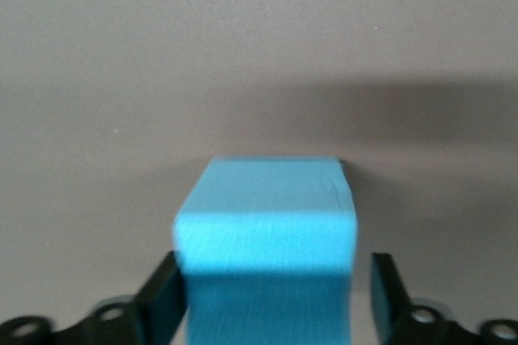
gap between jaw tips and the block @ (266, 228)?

3.1 cm

